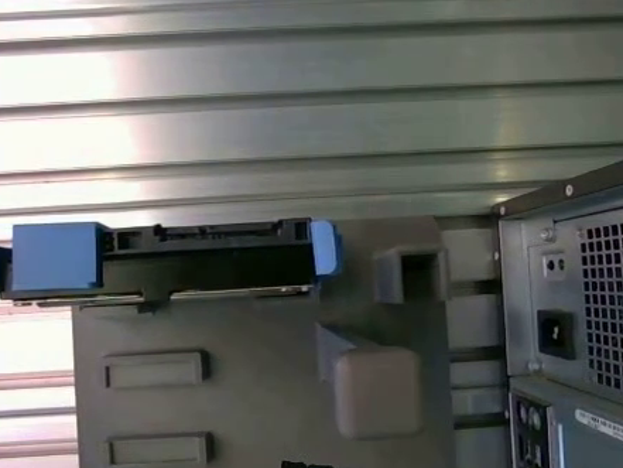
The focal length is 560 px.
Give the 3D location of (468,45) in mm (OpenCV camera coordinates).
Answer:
(95, -114, 354)

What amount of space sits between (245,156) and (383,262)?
104 mm

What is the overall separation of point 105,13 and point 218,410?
0.246 m

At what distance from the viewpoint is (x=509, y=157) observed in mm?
350

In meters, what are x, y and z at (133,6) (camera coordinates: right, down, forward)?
(-0.108, -0.137, 0.338)

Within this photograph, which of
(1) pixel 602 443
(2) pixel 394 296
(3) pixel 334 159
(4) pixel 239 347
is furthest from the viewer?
(3) pixel 334 159

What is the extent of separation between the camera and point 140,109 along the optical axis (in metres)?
0.333

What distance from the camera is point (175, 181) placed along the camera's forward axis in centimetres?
33.1

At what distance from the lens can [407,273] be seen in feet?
1.052

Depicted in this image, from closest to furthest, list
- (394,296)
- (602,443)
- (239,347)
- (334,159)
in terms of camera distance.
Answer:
1. (602,443)
2. (394,296)
3. (239,347)
4. (334,159)

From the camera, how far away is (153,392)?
1.020 feet

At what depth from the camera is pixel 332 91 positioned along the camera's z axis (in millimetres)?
344

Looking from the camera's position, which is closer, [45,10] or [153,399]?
[153,399]

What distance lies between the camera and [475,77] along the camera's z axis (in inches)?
13.88

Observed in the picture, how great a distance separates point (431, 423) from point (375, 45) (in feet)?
0.749

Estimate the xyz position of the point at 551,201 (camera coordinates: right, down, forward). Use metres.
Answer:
(0.114, -0.015, 0.275)

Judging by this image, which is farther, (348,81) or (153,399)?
(348,81)

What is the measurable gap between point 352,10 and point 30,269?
0.260m

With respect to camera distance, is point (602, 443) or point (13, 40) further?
point (13, 40)

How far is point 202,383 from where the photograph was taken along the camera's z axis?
0.314 meters

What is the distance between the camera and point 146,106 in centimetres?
33.3

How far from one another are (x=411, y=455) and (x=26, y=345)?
0.235m

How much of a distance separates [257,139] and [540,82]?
177 mm
